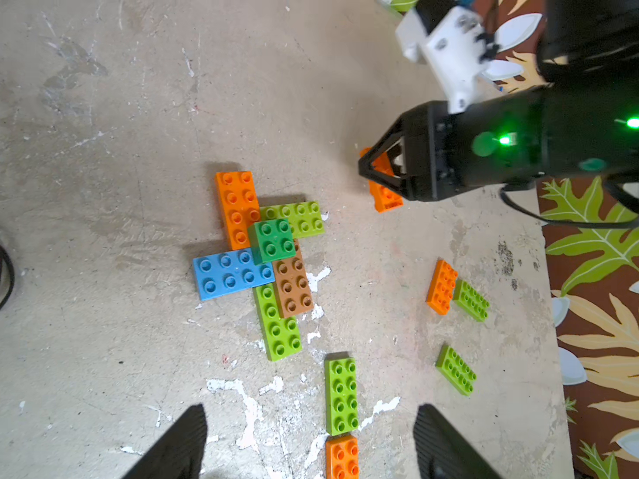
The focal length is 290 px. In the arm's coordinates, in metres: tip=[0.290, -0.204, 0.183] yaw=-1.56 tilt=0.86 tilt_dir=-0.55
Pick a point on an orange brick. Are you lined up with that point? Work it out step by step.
Orange brick: pixel (342, 449)
Going straight down, the gripper lands at: (203, 368)
Gap right in the image ≈ 0.128 m
Gap up in the image ≈ -0.074 m
Image right, in the arm's axes = (cos(yaw), sin(yaw)) = (cos(-1.56), sin(-1.56)) = (0.011, -1.000)
Image up, in the arm's axes = (-sin(yaw), cos(yaw)) = (1.000, 0.011)
Move = gap right × image right + gap up × image up = 0.128 × (0.011, -1.000) + (-0.074) × (1.000, 0.011) = (-0.073, -0.129) m
Target = tip + move = (0.290, -0.204) + (-0.073, -0.129) = (0.217, -0.333) m
Length of the move = √((-0.073)² + (-0.129)²) = 0.148 m
Lined up (within 0.02 m)? 0.148 ≥ 0.02, so no
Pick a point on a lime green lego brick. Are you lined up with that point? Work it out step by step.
Lime green lego brick: pixel (339, 369)
Going straight down, the gripper lands at: (203, 368)
Gap right in the image ≈ 0.126 m
Gap up in the image ≈ -0.007 m
Image right, in the arm's axes = (cos(yaw), sin(yaw)) = (cos(-1.56), sin(-1.56)) = (0.011, -1.000)
Image up, in the arm's axes = (-sin(yaw), cos(yaw)) = (1.000, 0.011)
Move = gap right × image right + gap up × image up = 0.126 × (0.011, -1.000) + (-0.007) × (1.000, 0.011) = (-0.006, -0.126) m
Target = tip + move = (0.290, -0.204) + (-0.006, -0.126) = (0.284, -0.330) m
Length of the move = √((-0.006)² + (-0.126)²) = 0.126 m
Lined up (within 0.02 m)? 0.126 ≥ 0.02, so no
